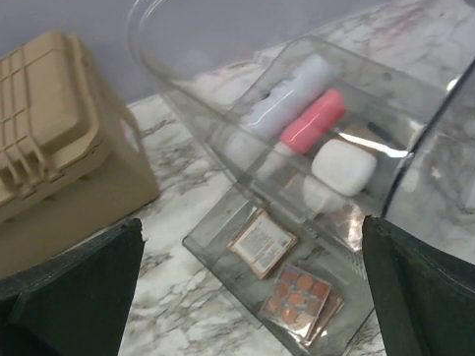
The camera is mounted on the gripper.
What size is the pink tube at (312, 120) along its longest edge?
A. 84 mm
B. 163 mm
A
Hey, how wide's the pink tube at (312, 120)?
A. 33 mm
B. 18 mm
A
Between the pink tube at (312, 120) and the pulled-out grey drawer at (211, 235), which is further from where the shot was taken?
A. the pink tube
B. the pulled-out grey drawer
B
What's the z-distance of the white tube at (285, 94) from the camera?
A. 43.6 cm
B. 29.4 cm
A
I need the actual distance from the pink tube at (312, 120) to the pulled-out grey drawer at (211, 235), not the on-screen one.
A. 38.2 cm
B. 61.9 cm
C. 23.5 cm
C
